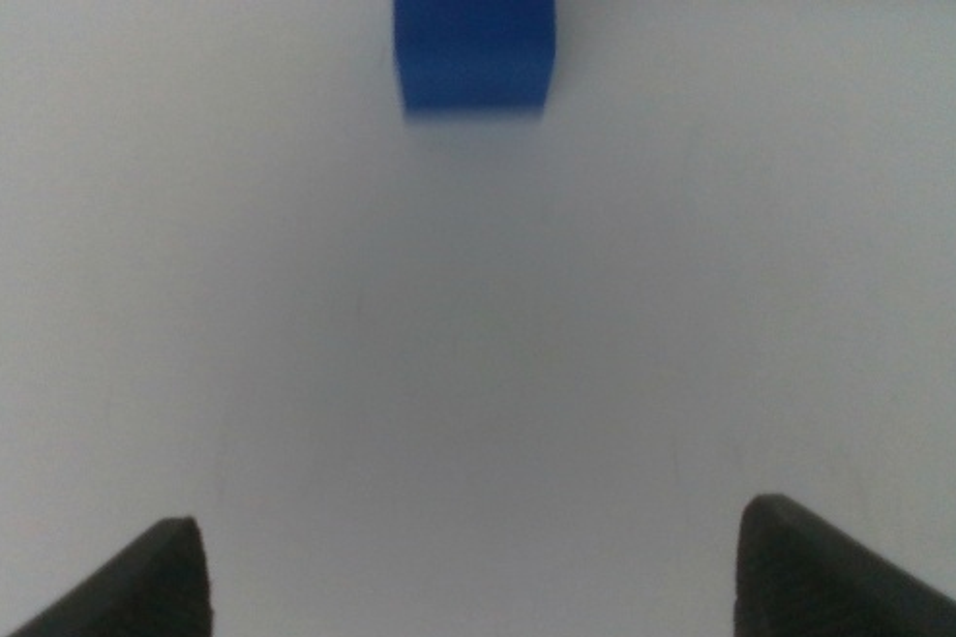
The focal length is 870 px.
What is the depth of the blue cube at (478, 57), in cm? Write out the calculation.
Physical size ≈ 4.7 cm
Edge pixels: (397, 57), (554, 57)
Size in pixels = 554 − 397 = 157 px
Depth = focal length × physical size ÷ size in pixels = 870 × 4.7 ÷ 157 = 26.0 cm
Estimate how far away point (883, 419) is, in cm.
30.1
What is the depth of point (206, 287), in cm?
31.2
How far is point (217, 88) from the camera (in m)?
0.32
